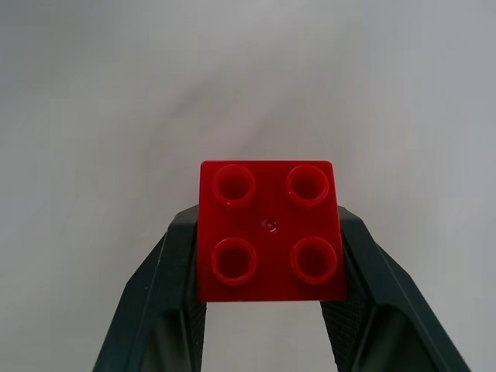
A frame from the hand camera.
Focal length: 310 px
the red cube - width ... 0.032 metres.
